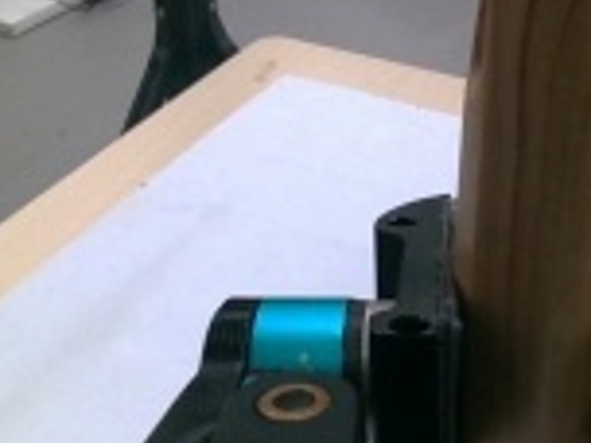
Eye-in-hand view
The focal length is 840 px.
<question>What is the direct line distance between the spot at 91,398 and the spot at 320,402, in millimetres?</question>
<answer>Approx. 406 mm.</answer>
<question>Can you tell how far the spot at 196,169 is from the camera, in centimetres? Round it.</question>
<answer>Approx. 63 cm.</answer>
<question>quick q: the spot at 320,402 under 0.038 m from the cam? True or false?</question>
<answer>False.</answer>
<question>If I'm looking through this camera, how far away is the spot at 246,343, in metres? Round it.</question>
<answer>Approx. 0.09 m.</answer>
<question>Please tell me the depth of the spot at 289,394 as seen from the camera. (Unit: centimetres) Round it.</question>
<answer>Approx. 7 cm.</answer>
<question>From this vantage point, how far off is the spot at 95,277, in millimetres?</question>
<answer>Approx. 535 mm.</answer>
